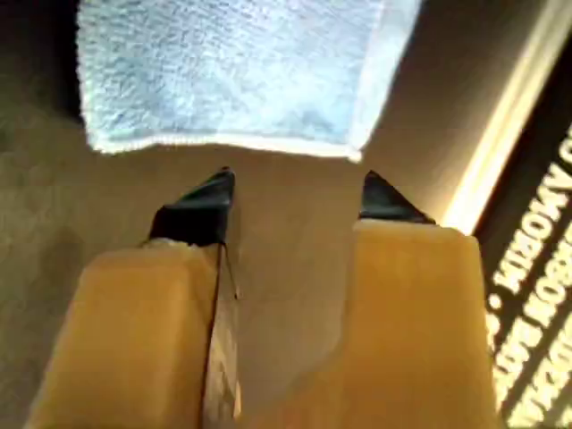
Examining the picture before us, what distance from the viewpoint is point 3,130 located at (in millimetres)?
190

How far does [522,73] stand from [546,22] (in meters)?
0.05

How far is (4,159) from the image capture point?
0.645 ft

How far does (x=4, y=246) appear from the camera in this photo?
0.700 ft

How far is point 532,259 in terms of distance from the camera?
50.4cm

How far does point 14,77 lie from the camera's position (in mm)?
184

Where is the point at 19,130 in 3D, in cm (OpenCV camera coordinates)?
(-11.6, -4.3, 19.4)

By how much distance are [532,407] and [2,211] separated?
0.55 meters

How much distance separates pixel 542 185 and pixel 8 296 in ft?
1.61

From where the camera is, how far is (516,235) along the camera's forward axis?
1.681 feet

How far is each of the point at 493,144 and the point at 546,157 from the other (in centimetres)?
8.2

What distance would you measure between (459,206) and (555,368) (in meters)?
0.21

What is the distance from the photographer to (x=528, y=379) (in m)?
0.52

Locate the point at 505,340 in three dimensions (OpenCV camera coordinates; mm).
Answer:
(246, 125, 531)

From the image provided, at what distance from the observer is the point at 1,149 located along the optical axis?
0.637 feet

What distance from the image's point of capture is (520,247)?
1.676 feet

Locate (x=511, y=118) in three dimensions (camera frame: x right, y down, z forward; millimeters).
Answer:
(209, -109, 439)
